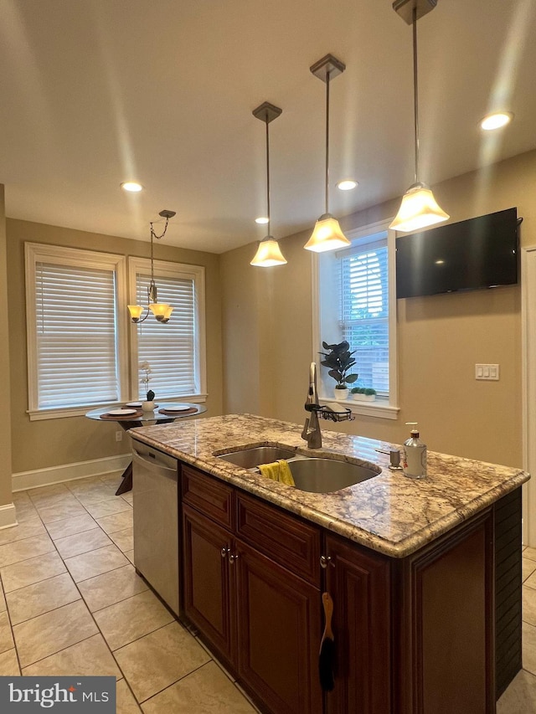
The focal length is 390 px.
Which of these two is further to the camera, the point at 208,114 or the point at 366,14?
the point at 208,114

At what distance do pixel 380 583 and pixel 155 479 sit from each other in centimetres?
143

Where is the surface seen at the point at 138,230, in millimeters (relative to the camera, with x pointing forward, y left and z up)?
(4312, 1421, 1389)

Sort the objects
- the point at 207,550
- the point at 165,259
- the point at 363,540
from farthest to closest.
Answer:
the point at 165,259 → the point at 207,550 → the point at 363,540

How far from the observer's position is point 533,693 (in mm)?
1603

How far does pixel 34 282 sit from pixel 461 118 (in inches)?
155

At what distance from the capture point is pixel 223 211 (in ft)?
12.2

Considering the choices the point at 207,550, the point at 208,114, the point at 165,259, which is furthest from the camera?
the point at 165,259

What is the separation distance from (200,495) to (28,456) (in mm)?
3106

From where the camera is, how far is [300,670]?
1273 mm

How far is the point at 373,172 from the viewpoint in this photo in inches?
116

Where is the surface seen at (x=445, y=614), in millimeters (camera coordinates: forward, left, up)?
(1170, -530, -769)

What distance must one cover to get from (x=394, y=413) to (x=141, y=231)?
326cm

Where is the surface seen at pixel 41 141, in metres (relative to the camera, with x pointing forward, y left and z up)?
(2.44, 1.41, 1.34)

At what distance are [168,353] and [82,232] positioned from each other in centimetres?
169

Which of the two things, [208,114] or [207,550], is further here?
[208,114]

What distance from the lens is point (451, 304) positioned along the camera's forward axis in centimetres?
309

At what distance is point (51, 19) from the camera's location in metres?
1.55

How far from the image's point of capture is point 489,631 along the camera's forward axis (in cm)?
139

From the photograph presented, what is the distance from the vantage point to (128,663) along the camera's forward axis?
180 centimetres

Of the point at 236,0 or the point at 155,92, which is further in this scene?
the point at 155,92

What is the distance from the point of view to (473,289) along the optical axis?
114 inches

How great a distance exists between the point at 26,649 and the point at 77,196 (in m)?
3.14
